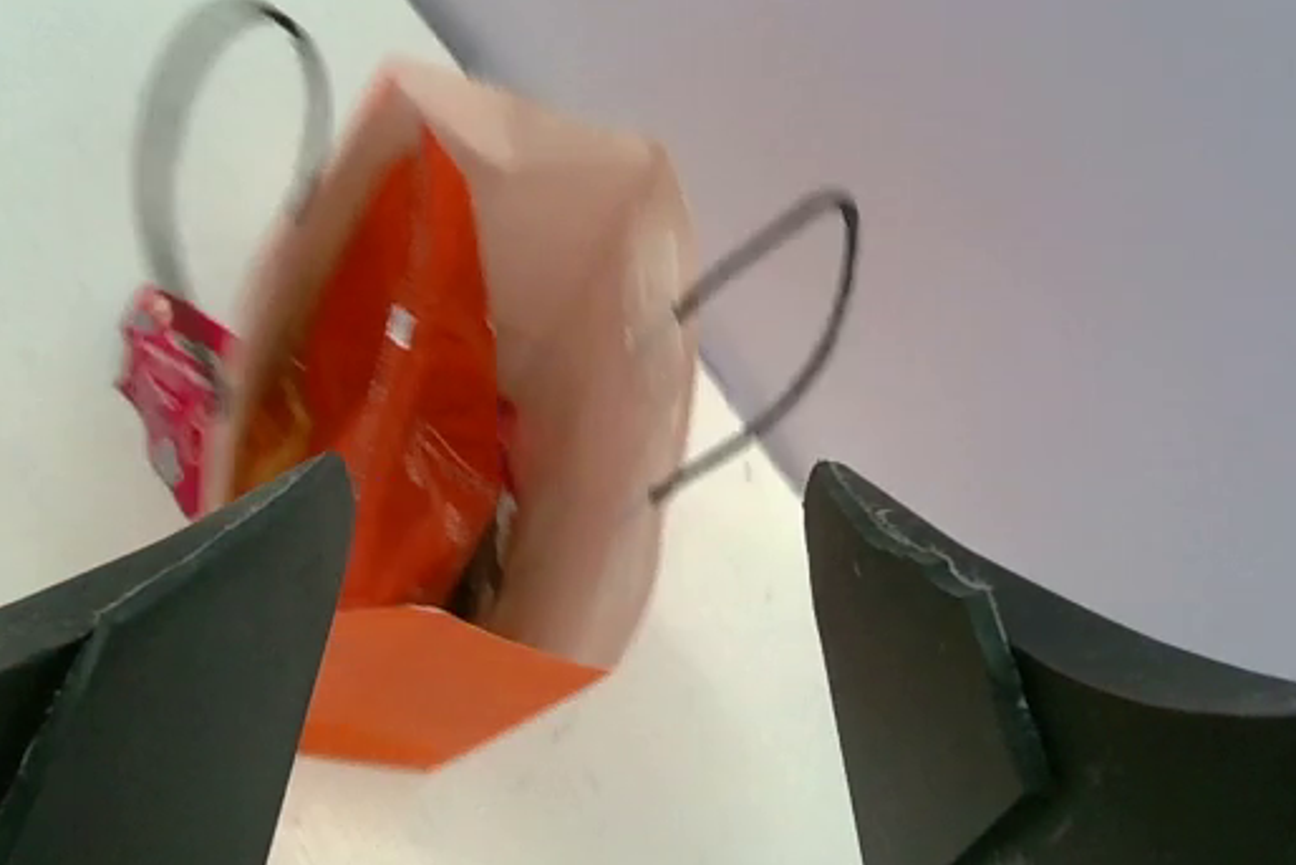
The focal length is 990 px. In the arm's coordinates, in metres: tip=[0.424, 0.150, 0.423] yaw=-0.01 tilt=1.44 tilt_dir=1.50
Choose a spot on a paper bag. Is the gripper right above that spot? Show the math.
Paper bag: pixel (379, 677)
Spot straight below the gripper: (275, 804)
Error right in the image ~ 0.008 m
Error up in the image ~ 0.016 m
Image right, in the arm's axes = (cos(yaw), sin(yaw)) = (cos(-0.01), sin(-0.01)) = (1.000, -0.010)
Image up, in the arm's axes = (-sin(yaw), cos(yaw)) = (0.010, 1.000)
Move = error right * image right + error up * image up = 0.008 * (1.000, -0.010) + 0.016 * (0.010, 1.000) = (0.008, 0.016) m
Target = tip + move = (0.424, 0.150) + (0.008, 0.016) = (0.432, 0.166) m
Distance to move = sqrt(0.008**2 + 0.016**2) = 0.018 m
Lined up (within 0.02 m)? 0.018 < 0.02, so yes
